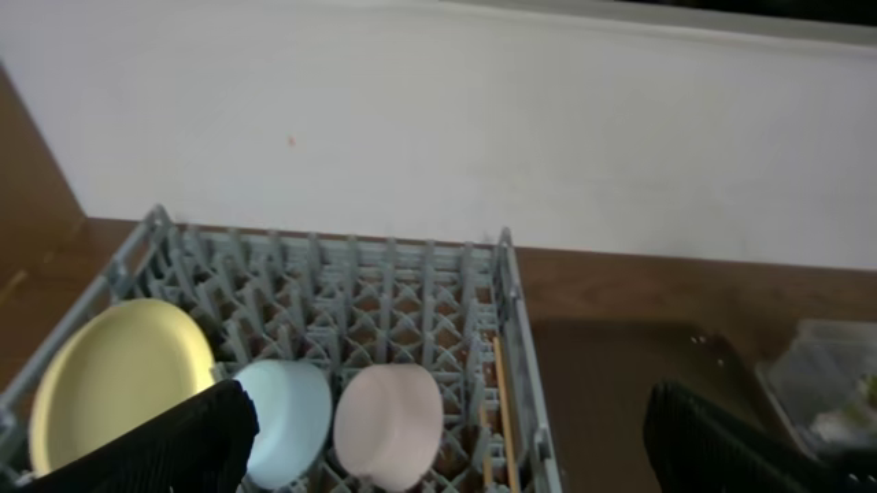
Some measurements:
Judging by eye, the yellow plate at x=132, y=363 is 39 centimeters from the camera.
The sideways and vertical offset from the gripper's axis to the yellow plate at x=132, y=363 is 27 centimeters left and 19 centimeters down.
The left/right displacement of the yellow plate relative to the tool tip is 27 centimeters left.
